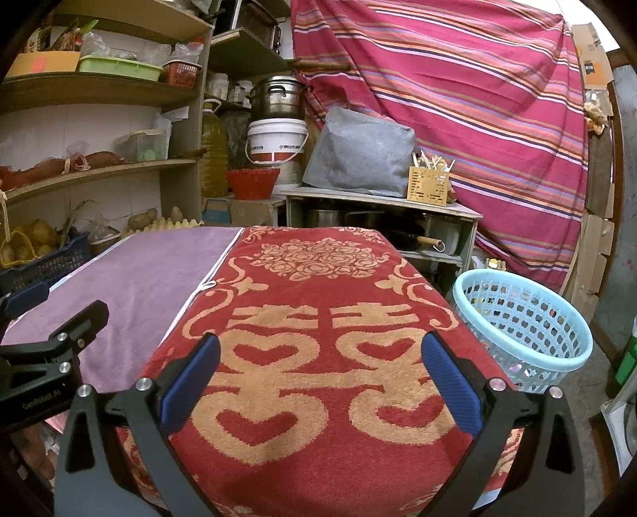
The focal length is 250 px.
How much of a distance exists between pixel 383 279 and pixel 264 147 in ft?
3.079

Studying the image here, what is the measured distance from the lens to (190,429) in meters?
0.123

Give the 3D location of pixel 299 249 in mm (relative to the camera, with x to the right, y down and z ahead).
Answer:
(-38, -24, 476)

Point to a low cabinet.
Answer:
[382, 207]

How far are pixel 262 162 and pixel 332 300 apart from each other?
3.124 ft

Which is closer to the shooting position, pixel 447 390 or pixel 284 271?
pixel 447 390

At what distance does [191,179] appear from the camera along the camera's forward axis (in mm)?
860

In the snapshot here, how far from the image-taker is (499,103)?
2.654 feet

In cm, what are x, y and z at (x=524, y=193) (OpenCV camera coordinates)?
(106.8, -35.3, 90.9)

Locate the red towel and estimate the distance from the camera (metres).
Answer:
(318,302), 0.296 metres

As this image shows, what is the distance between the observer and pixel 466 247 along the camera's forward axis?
0.808 meters

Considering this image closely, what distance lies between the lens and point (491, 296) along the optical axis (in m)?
0.359

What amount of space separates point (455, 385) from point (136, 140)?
3.127ft

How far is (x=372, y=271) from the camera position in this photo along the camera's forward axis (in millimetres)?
379

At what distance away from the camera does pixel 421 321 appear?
0.836ft

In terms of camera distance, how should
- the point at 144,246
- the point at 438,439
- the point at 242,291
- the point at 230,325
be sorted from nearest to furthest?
the point at 438,439 < the point at 230,325 < the point at 242,291 < the point at 144,246

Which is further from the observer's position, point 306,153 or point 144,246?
point 306,153

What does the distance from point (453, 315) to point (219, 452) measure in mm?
275

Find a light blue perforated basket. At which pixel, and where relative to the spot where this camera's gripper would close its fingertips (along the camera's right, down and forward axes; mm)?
[522,318], offset (372, 68, 198)

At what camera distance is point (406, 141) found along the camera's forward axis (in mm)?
812

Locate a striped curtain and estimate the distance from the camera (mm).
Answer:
(457,99), 879 mm
